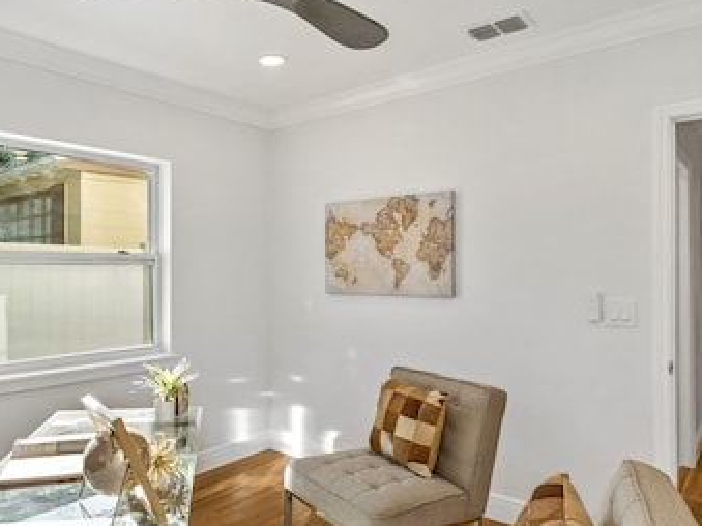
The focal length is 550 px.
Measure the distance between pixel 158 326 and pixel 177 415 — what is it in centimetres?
127

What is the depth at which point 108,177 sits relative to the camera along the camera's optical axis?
10.7 ft

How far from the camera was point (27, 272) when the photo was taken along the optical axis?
9.31 feet

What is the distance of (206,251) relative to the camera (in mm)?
3703

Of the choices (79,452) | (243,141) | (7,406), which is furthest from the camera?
(243,141)

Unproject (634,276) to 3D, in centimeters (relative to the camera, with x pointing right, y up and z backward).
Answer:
(131, -6, -277)

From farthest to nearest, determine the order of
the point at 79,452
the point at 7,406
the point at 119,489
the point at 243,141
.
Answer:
the point at 243,141, the point at 7,406, the point at 79,452, the point at 119,489

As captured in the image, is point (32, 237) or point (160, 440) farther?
point (32, 237)

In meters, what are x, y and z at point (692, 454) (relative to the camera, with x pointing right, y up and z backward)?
(2.42, -1.38, -4.30)

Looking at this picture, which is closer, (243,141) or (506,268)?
(506,268)

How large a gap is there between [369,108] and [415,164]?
526mm

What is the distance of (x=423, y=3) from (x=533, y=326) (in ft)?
5.62

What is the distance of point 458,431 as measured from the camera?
2.55m

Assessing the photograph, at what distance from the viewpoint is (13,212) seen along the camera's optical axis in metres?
2.79

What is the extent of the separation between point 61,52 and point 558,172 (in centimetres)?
268

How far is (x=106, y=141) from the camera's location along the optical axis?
309 centimetres

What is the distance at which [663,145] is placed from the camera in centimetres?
271

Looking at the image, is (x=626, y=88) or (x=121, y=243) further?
(x=121, y=243)

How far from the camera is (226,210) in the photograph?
3857mm

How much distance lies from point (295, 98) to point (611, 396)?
103 inches

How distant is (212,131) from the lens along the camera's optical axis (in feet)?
12.3

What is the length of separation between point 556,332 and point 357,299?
1252 mm

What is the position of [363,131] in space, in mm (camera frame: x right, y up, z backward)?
(58, 872, -3702)
